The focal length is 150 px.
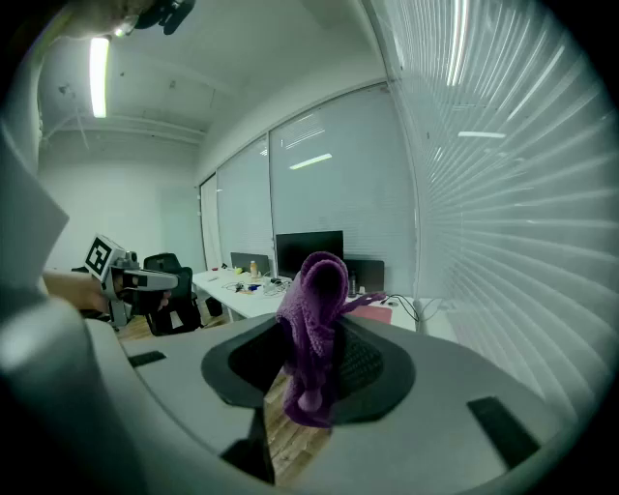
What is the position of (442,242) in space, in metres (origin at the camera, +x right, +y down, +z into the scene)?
(0.700, -0.006, 0.619)

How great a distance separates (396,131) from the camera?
0.79 meters

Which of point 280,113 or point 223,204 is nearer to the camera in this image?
point 280,113

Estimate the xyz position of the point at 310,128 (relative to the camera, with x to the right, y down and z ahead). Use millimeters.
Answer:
(9, -1051, 1132)

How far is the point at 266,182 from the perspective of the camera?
1.48 metres

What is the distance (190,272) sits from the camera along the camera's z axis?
1.11 meters

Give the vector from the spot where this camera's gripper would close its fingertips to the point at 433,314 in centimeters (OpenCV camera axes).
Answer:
(64.3, 31.4, 46.9)

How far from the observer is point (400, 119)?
2.448ft

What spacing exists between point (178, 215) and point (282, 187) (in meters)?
2.57

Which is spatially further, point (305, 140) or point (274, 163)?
point (274, 163)

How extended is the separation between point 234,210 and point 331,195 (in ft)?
4.65

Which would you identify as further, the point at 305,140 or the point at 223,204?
the point at 223,204

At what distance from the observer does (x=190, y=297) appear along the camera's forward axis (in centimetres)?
111.8

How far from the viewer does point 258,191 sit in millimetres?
1554

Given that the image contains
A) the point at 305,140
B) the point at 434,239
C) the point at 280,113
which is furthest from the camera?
the point at 280,113

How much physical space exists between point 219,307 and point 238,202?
1665mm

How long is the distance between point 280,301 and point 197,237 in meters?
2.75

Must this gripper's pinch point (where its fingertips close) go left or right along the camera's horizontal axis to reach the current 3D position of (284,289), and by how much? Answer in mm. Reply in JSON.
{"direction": "left", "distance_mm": 201}

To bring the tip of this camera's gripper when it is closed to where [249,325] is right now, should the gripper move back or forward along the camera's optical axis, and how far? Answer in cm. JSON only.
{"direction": "back", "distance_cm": 2.4}

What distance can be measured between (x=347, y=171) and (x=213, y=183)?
2.46 meters

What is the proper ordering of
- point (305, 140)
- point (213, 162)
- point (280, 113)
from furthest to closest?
point (213, 162) > point (280, 113) > point (305, 140)

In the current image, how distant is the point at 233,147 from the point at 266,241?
1540 millimetres

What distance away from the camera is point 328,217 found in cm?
115.1

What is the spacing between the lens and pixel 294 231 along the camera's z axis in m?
1.34

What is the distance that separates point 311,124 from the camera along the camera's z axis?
1.12 m

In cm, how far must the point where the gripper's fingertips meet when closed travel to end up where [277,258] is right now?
119.6

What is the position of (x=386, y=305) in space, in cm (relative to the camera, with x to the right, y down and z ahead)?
(46.6, 38.3, 79.5)
